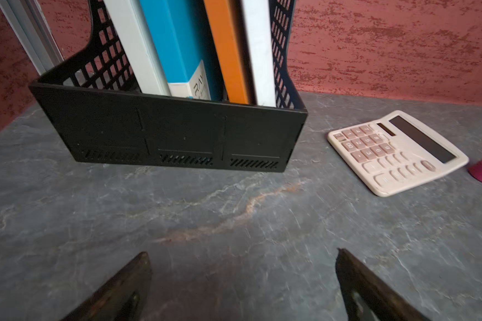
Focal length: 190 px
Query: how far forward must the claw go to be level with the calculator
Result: 178 millimetres
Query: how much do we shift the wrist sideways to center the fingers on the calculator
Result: right by 226 millimetres
